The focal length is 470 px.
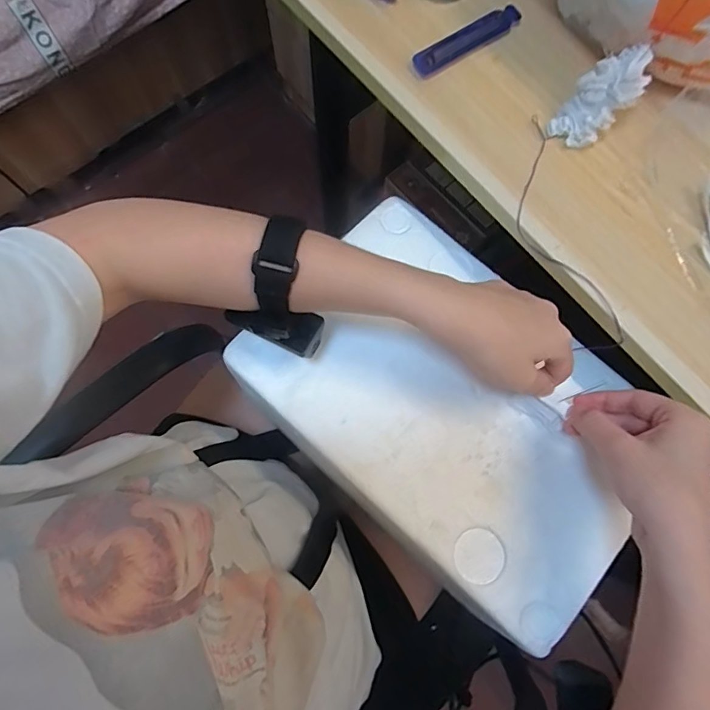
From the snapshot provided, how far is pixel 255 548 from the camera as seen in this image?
0.35m

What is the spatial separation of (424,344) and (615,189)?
7.50 inches

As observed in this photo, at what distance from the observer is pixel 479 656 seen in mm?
576

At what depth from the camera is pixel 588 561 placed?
1.186 ft

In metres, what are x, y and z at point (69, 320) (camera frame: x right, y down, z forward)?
(-0.152, -0.018, 0.251)

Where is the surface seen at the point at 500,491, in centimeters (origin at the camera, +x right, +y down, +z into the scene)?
(11.4, 10.7, 36.8)

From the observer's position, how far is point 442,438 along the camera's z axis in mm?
375

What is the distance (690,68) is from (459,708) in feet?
2.37

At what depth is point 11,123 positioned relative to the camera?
34.01 inches

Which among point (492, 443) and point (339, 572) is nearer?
point (492, 443)

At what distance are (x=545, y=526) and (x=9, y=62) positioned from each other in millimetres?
1053

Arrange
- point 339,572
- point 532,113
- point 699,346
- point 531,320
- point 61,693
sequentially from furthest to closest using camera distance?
point 339,572 > point 532,113 > point 699,346 > point 531,320 > point 61,693

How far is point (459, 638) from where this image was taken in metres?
0.58

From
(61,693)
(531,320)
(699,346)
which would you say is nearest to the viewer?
(61,693)

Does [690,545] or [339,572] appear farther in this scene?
[339,572]

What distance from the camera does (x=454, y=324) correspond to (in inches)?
11.66

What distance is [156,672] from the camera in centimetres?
22.9

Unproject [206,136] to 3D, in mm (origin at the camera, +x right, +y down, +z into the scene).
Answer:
(-375, -551, 1187)

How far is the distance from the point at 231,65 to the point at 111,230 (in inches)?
44.00

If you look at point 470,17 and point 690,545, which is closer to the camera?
point 690,545

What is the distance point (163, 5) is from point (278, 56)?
10.94 inches

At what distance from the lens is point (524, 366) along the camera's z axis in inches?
12.30

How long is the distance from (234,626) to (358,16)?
0.48 metres
